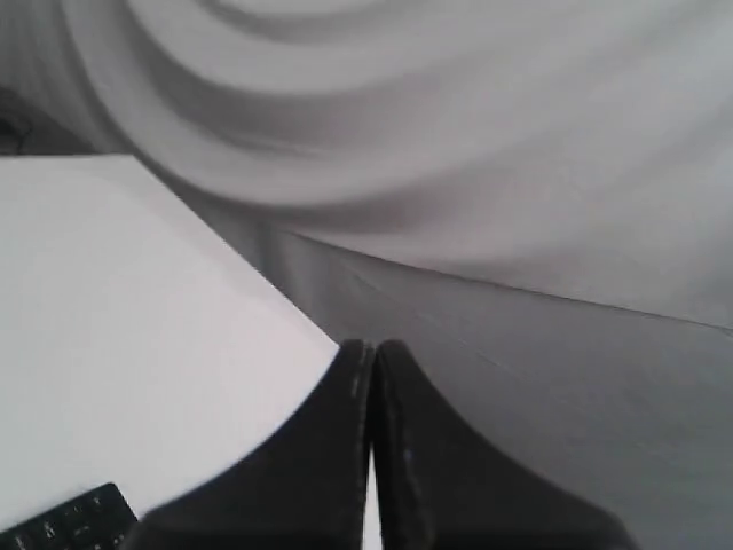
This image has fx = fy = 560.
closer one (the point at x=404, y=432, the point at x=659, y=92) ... The point at x=404, y=432
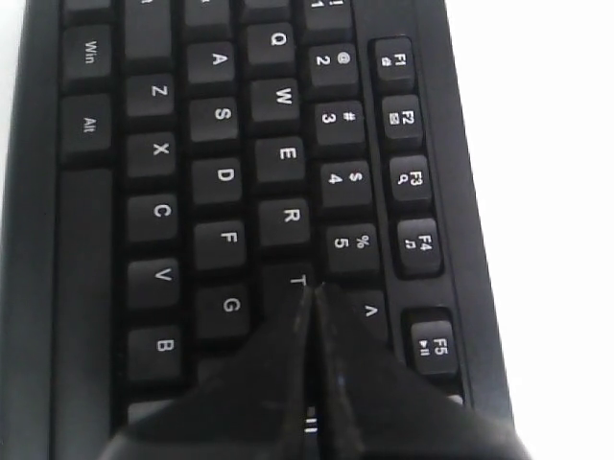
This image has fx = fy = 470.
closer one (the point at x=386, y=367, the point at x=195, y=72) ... The point at x=386, y=367
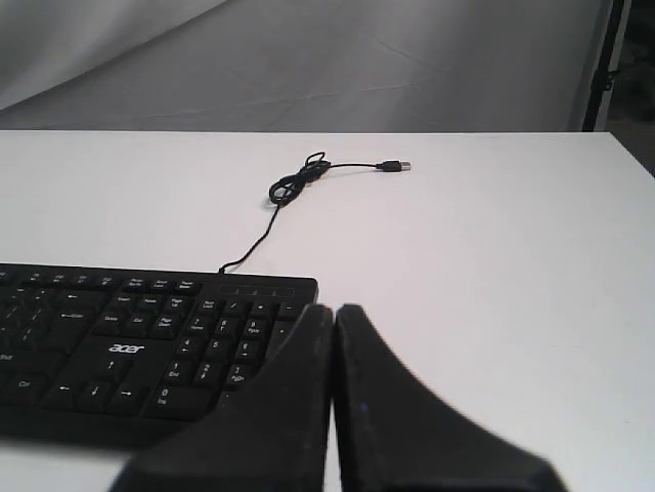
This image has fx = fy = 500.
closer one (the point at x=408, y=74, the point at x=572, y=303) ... The point at x=572, y=303
